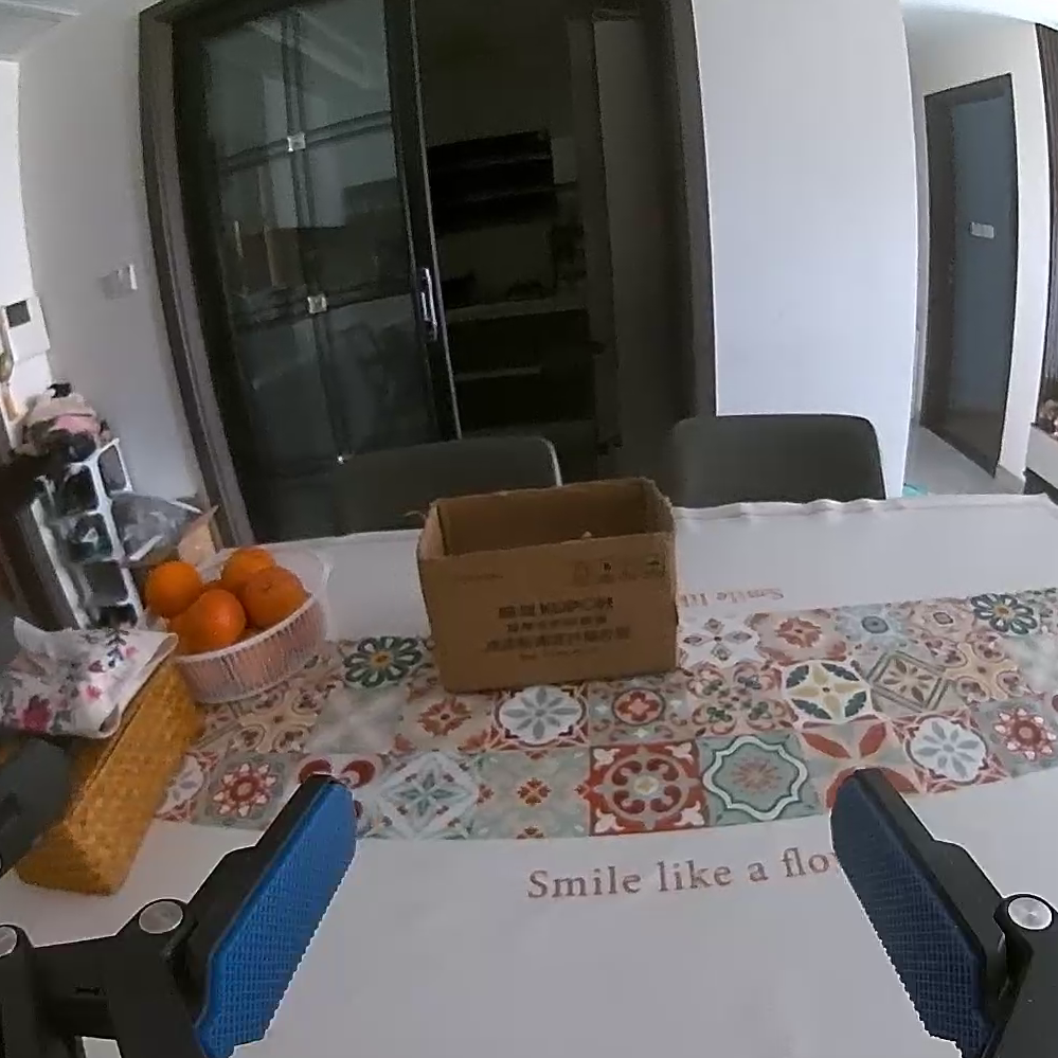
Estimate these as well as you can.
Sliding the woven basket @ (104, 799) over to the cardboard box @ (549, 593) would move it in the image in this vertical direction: up.
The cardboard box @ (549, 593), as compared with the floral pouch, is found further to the right in the image.
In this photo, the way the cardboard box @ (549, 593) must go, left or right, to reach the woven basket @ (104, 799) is left.
